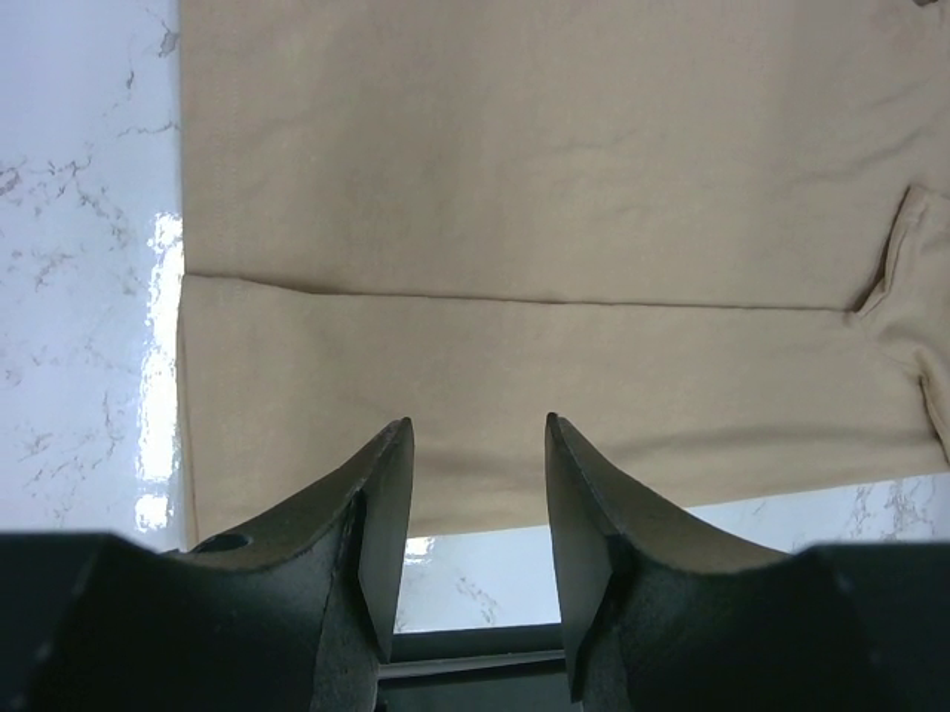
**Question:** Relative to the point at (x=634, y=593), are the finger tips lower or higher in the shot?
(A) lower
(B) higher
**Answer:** B

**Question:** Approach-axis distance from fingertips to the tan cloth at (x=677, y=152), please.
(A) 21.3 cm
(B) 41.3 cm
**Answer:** A

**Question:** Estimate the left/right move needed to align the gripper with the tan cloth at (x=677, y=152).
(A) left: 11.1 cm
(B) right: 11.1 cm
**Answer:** B

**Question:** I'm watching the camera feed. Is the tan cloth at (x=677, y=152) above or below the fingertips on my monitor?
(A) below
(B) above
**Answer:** B

